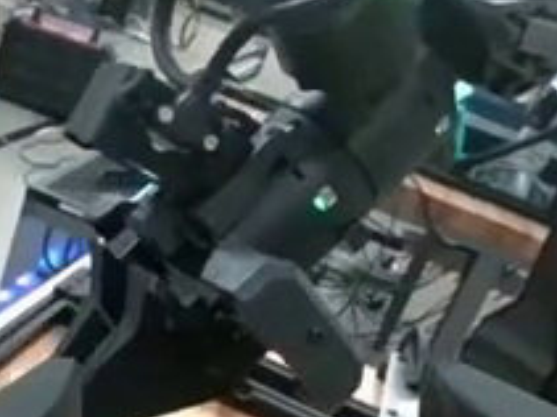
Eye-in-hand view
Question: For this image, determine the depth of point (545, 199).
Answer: I'd say 1.74 m.

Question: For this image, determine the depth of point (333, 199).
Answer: I'd say 0.33 m.

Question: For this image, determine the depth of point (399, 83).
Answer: I'd say 0.34 m.

